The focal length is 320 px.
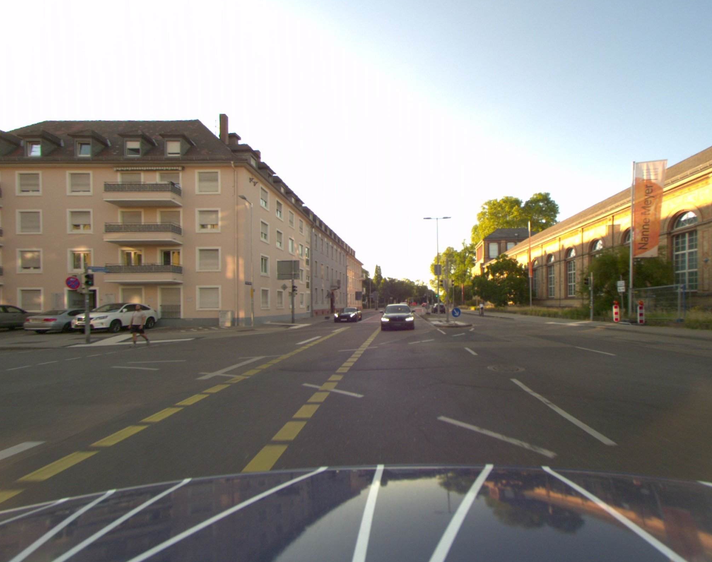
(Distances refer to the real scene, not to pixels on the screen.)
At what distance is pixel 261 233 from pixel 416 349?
59.5ft

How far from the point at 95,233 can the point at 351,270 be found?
146ft

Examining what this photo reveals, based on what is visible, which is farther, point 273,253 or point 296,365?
point 273,253

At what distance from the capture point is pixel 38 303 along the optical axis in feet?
78.7

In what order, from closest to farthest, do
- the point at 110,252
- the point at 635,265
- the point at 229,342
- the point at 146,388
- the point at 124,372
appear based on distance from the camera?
1. the point at 146,388
2. the point at 124,372
3. the point at 229,342
4. the point at 635,265
5. the point at 110,252

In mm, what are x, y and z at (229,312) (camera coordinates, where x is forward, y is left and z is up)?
(22414, 8463, -2223)

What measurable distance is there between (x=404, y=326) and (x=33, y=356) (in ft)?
51.3

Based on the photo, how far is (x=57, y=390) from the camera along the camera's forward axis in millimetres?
6983

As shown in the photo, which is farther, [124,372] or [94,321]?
[94,321]

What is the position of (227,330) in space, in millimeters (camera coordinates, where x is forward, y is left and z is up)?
(20235, 7764, -3118)

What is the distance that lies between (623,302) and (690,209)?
25.4 feet

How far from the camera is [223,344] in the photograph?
14.6 meters

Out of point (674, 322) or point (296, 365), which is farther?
point (674, 322)

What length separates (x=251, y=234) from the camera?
78.8ft

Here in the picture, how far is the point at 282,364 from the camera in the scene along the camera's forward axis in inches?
358

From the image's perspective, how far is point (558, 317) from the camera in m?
27.0

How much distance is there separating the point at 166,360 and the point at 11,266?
22525 millimetres

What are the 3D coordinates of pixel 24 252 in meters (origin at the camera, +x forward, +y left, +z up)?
(24.20, 22.59, 1.81)

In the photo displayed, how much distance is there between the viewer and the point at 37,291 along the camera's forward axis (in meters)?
24.0

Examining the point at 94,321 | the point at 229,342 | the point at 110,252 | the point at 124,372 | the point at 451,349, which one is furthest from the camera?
the point at 110,252

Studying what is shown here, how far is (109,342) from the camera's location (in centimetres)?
1604

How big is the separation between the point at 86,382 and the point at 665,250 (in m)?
29.2

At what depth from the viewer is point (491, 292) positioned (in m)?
45.1
